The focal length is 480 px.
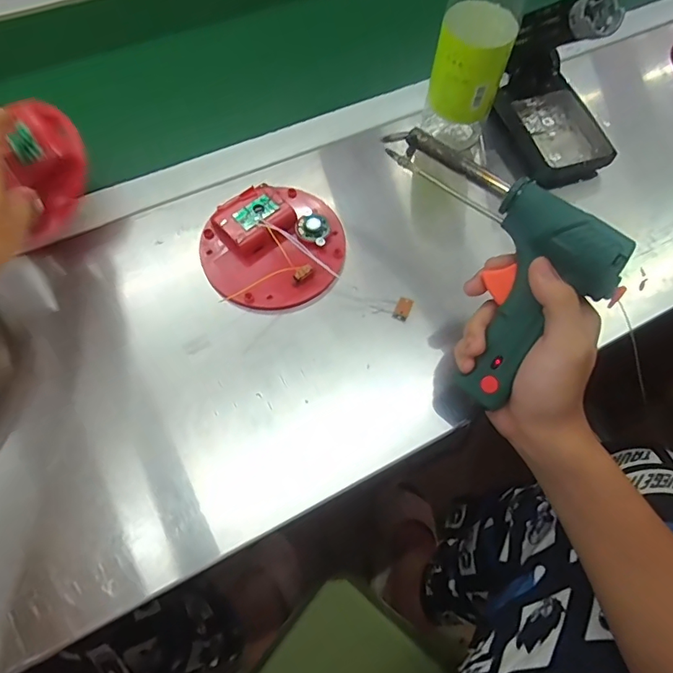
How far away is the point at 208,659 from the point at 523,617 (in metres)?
0.426

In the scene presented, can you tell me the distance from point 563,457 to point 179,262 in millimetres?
336

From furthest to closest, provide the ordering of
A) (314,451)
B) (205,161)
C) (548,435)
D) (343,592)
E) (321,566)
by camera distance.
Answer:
(321,566) > (343,592) > (205,161) > (314,451) > (548,435)

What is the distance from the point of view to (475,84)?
403mm

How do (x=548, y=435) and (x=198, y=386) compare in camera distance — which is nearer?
(x=548, y=435)

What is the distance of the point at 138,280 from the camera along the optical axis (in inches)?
16.18

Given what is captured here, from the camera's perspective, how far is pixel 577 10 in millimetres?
377

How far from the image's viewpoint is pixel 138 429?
1.131 ft

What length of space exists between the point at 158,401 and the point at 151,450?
34 millimetres

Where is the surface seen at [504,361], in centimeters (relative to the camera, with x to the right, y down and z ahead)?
(11.5, 1.7, 32.4)

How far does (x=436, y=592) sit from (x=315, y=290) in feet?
1.662

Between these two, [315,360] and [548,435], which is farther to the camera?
[315,360]

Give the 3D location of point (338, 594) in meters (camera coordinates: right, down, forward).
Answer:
(0.002, 0.289, 0.555)

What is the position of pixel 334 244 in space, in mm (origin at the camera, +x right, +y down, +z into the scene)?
(-2, -80, 419)

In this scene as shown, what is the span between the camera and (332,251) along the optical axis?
0.415 meters

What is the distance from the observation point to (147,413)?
350 mm

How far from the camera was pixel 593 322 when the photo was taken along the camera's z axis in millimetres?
315

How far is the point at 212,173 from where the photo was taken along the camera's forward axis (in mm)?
470

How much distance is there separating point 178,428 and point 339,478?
0.121 meters

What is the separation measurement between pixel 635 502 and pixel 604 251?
179 mm

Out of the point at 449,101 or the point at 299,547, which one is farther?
the point at 299,547

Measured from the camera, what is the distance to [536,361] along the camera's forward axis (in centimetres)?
30.0

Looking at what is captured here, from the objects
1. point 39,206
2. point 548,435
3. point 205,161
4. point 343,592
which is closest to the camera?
point 548,435
